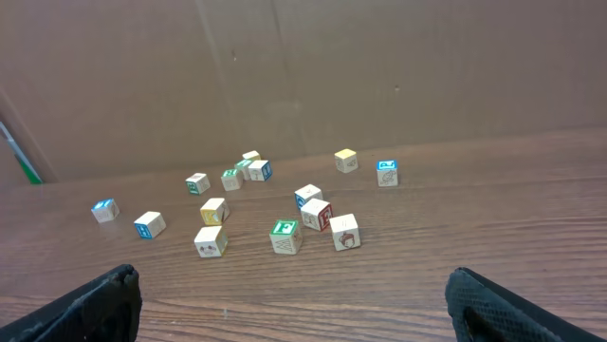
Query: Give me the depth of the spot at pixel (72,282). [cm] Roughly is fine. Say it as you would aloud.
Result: Forty-two centimetres.
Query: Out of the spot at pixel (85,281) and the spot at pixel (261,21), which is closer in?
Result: The spot at pixel (85,281).
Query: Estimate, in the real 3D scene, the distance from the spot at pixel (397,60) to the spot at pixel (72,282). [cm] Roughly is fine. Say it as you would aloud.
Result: Sixty-one centimetres.
